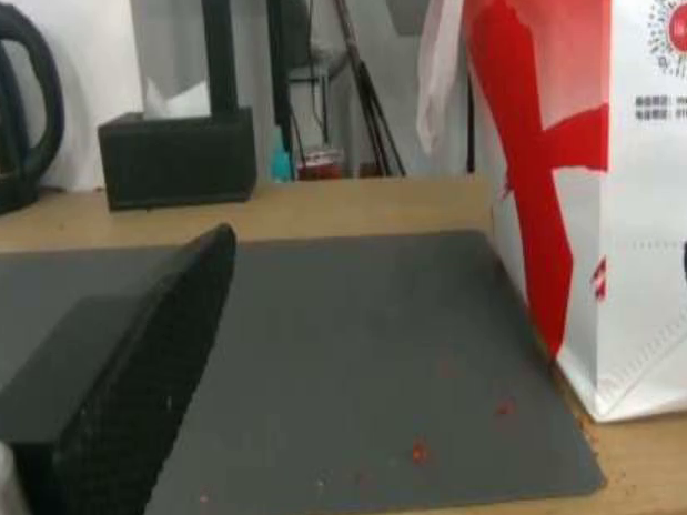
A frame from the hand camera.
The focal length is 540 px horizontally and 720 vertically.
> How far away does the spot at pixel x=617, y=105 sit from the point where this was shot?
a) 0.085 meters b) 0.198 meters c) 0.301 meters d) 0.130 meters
c
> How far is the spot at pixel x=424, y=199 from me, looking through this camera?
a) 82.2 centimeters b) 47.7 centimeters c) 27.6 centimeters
a
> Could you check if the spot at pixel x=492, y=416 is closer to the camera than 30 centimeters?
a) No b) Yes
a
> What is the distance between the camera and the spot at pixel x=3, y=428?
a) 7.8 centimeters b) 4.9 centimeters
a
